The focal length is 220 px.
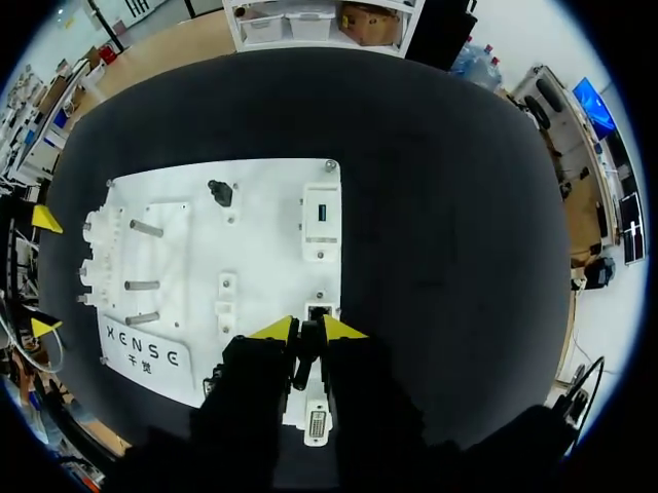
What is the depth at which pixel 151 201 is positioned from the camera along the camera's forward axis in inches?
7.07

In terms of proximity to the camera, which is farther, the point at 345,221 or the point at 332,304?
the point at 345,221

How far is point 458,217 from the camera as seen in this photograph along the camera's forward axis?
0.633ft

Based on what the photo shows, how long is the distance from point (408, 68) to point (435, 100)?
7.2cm

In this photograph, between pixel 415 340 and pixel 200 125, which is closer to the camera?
pixel 415 340

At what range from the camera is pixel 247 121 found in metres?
0.203

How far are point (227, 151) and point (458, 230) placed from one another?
25.0 centimetres

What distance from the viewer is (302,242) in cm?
15.6

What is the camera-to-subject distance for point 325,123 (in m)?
0.204

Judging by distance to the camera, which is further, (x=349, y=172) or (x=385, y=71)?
(x=385, y=71)

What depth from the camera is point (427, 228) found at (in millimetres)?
190

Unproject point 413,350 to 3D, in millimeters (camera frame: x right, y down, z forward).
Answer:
(91, 104, 172)

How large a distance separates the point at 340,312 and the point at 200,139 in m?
0.231

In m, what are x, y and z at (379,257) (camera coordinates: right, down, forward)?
(0.054, 0.014, 0.184)

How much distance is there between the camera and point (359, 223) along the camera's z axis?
188 mm

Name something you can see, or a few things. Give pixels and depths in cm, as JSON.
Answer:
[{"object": "white board", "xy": [257, 204], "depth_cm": 18.0}, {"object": "dark Ethernet plug", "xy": [306, 355], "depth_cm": 8.7}]

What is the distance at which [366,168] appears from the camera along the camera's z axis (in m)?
0.197

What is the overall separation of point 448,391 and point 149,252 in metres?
0.348
